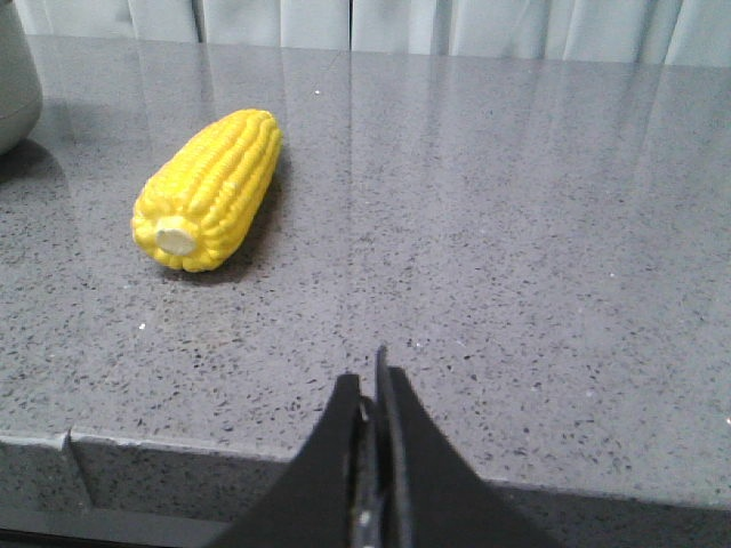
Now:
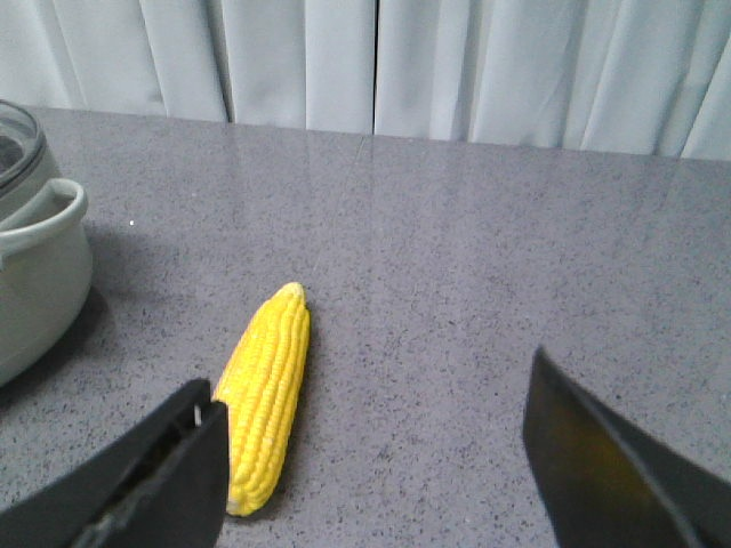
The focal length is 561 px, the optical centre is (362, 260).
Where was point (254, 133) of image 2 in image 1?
[225, 48]
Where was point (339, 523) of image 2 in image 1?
[315, 284]
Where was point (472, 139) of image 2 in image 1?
[452, 53]
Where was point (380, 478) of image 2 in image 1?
[362, 254]
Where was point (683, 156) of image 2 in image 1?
[666, 63]
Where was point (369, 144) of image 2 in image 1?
[346, 55]
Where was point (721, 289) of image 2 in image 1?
[718, 137]
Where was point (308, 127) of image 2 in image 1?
[283, 45]
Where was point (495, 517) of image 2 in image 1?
[492, 278]
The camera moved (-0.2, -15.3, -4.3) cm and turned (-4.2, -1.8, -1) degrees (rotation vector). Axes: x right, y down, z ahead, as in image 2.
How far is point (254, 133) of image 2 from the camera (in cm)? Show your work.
In image 1: (225, 48)
Lens distortion: small
Without the rotation = (225, 48) rotated by (4.2, 1.8, 1) degrees = (244, -1)
Disparity in y = -1 - 133 = -134 px
Pixels from centre = -1 - 260 = -261 px
Depth = (focal length * move down - pixels from centre * move ahead) / disparity = (561 * (-15.3) - (-261) * (-4.3)) / (-134) = (-8583.3 - 1122.3) / (-134) = -9705.6 / (-134) = 72.4 cm
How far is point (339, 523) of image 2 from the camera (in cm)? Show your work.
In image 1: (315, 284)
Lens distortion: small
Without the rotation = (315, 284) rotated by (4.2, 1.8, 1) degrees = (333, 242)
Disparity in y = 242 - 523 = -281 px
Pixels from centre = 242 - 260 = -18 px
Depth = (focal length * move down - pixels from centre * move ahead) / disparity = (561 * (-15.3) - (-18) * (-4.3)) / (-281) = (-8583.3 - 77.4) / (-281) = -8660.7 / (-281) = 30.8 cm
